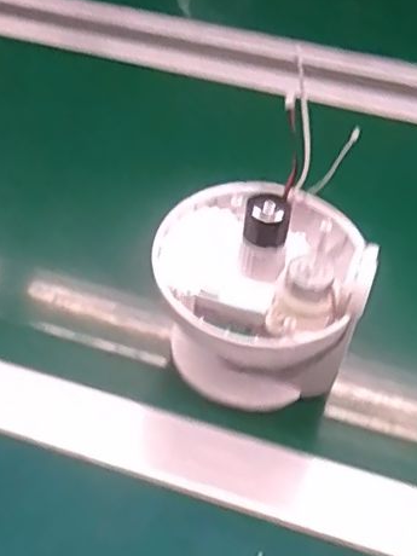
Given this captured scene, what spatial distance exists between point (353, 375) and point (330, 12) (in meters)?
0.661

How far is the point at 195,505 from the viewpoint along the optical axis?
1.112 ft

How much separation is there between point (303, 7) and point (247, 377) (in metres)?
0.954

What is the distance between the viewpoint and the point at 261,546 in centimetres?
32.4

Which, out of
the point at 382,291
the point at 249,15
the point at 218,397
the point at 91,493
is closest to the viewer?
the point at 91,493

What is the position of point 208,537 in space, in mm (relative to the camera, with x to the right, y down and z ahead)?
(0, 123, 326)

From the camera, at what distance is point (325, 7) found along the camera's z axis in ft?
3.855

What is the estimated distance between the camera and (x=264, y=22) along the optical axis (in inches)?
45.81

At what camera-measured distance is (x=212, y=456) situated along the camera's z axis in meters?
0.393

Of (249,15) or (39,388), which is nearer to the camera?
(39,388)

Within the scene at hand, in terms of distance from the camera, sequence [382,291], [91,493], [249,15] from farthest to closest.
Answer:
[249,15]
[382,291]
[91,493]

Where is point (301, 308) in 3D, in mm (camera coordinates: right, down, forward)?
(47, 15, 341)

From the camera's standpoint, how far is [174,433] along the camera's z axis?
39.7 cm

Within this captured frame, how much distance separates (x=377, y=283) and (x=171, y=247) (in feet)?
1.782

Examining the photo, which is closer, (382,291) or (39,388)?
(39,388)

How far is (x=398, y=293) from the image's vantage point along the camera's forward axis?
0.876 meters

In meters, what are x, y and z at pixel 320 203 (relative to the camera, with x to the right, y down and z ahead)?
(0.068, -0.045, 0.404)

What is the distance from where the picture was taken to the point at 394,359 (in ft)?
3.007

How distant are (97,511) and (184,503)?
0.140 ft

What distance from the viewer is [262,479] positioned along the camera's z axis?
0.386 meters

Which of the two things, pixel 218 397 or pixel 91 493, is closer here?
pixel 91 493

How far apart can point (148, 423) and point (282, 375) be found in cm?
8.5

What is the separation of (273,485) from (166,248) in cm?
14.6
